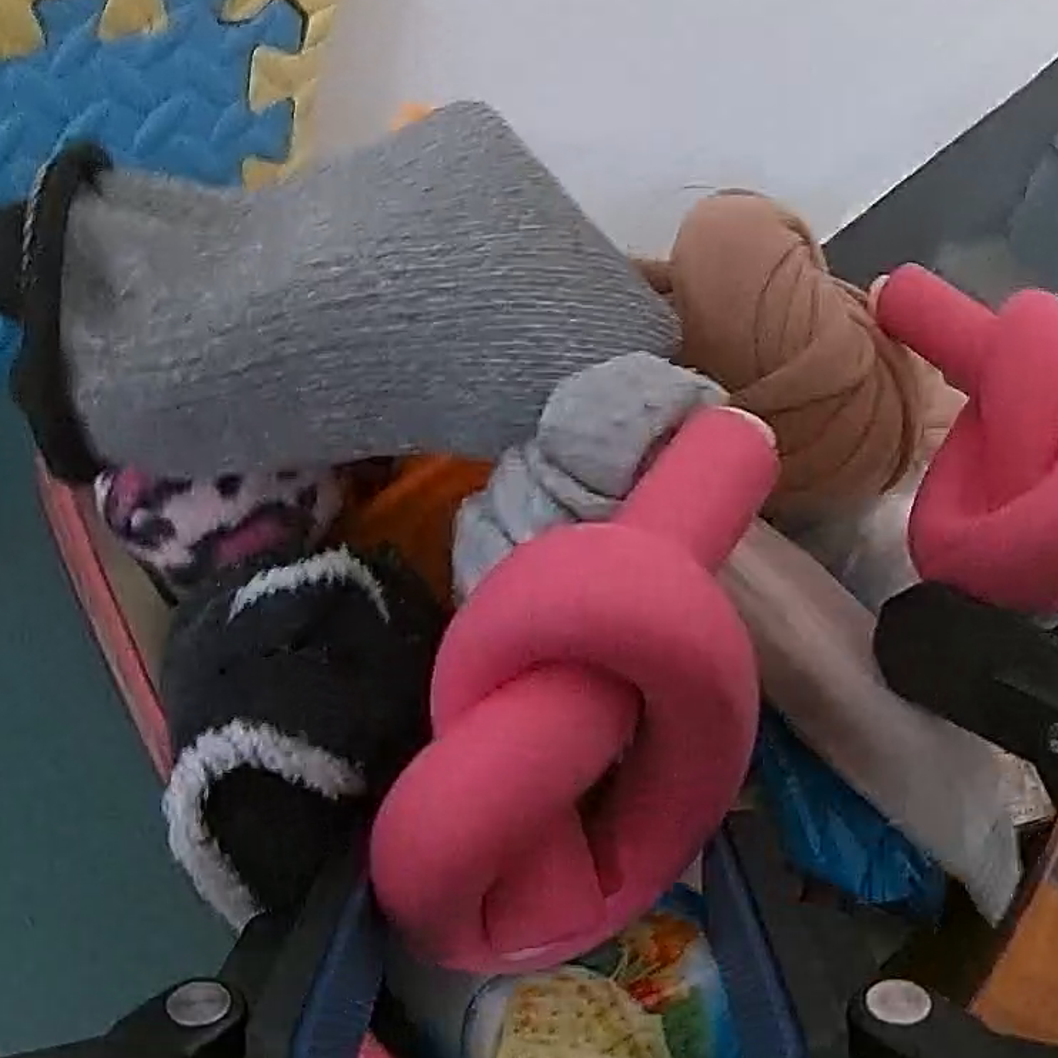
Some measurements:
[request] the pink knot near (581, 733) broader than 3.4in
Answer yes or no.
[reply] No
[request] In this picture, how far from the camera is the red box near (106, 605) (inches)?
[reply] Close to 6.0in.
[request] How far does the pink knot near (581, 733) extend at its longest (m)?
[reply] Around 0.078m long.
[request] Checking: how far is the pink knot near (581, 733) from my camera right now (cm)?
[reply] 9.2cm.
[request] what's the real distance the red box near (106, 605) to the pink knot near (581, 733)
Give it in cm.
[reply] Estimated: 10.7cm.
